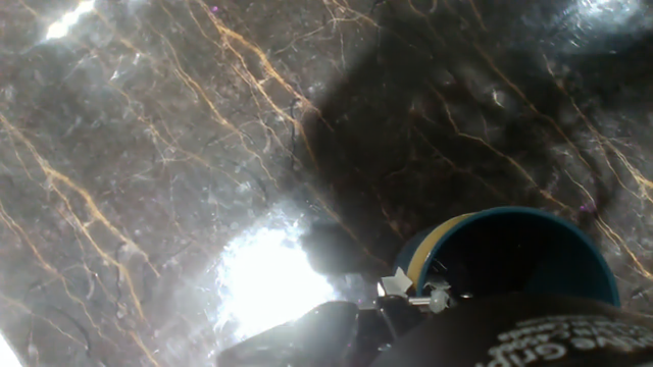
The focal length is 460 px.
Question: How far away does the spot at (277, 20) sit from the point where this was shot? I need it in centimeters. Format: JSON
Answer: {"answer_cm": 31.2}

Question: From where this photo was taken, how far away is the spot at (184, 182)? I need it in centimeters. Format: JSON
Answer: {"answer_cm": 30.4}

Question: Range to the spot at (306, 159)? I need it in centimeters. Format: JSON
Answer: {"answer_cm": 30.6}

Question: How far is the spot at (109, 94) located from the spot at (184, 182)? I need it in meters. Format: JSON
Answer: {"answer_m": 0.077}

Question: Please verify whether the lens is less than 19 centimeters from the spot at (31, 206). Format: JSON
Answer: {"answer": false}

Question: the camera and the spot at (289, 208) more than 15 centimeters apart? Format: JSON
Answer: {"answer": true}

